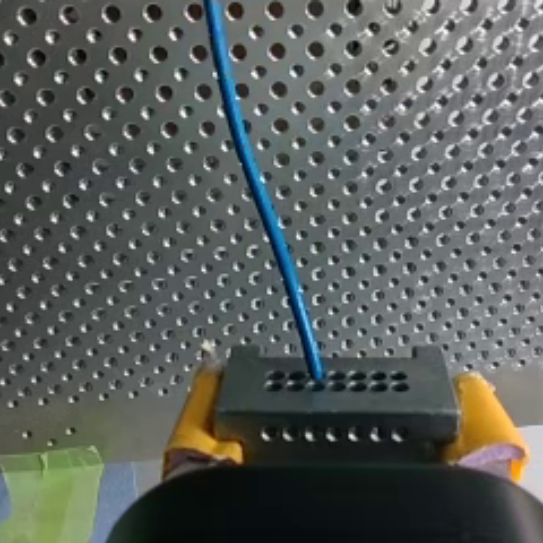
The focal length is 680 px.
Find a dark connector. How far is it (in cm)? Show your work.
Location: (333, 397)
Opposite edges: (213, 404), (453, 404)
Span in pixels = 453 - 213 = 240 px
Real span ≈ 4.1 cm
Depth = focal length × real span / span in pixels = 680 × 4.1 / 240 = 11.6 cm
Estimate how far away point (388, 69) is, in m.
0.368
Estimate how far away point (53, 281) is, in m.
0.417
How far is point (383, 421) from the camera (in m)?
0.115
